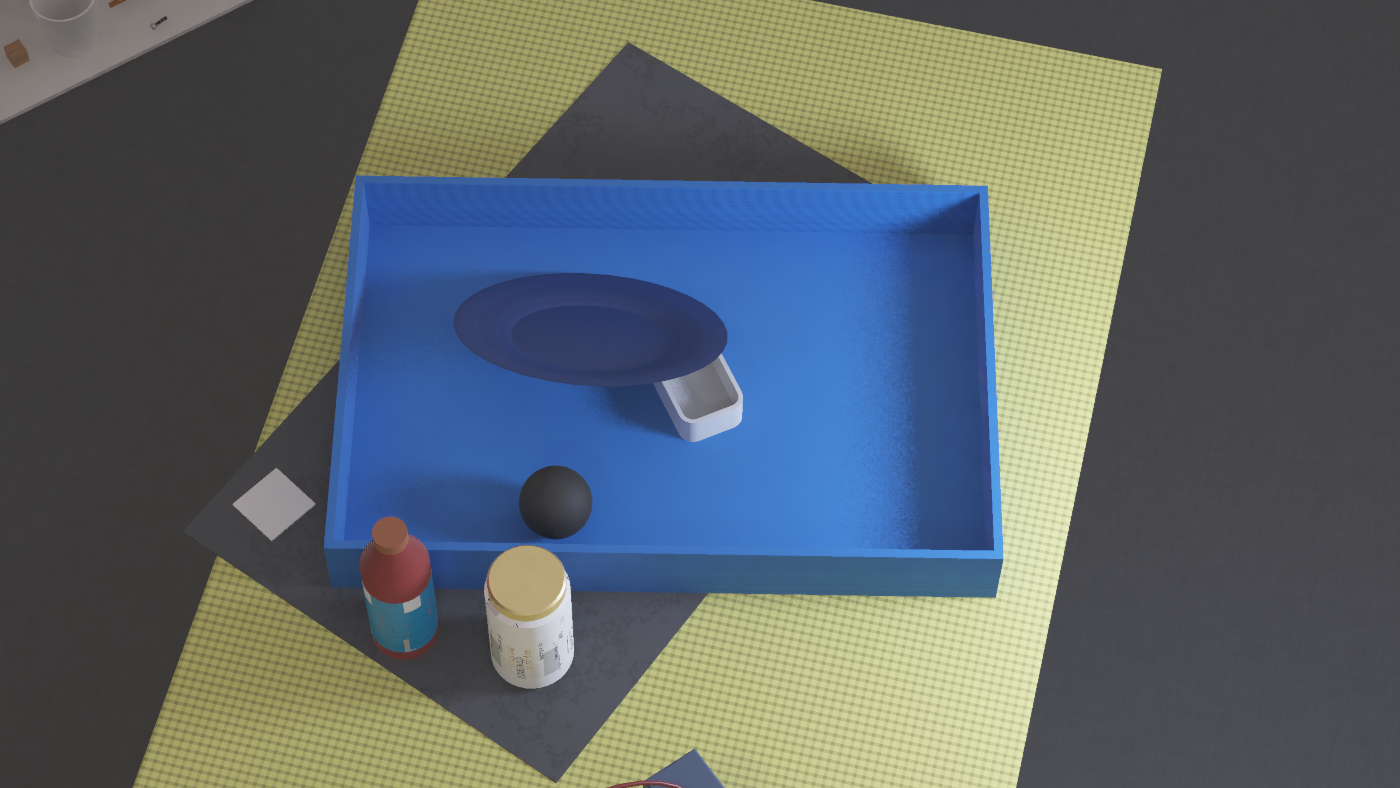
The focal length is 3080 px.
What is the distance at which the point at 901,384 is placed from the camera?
2897 mm

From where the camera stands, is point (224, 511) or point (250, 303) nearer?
point (224, 511)

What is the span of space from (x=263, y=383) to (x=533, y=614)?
128.1cm

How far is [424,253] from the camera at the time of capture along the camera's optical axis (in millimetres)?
2968

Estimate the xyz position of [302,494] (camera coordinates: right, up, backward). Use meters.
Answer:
(-0.365, -0.092, -2.831)

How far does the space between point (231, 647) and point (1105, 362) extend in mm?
1450

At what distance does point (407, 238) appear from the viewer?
2976mm

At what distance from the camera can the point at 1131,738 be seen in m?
3.579

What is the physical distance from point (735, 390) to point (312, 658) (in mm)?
460

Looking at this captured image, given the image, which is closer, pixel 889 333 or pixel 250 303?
pixel 889 333

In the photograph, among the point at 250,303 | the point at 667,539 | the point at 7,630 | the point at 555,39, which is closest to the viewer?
the point at 667,539

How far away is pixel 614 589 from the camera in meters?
2.782

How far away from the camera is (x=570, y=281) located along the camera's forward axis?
294.0cm

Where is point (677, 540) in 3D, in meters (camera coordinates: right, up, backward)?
(-0.021, -0.133, -2.810)

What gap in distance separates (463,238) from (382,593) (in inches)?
18.36

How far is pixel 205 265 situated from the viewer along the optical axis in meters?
3.902

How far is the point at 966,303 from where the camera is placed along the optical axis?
115.92 inches
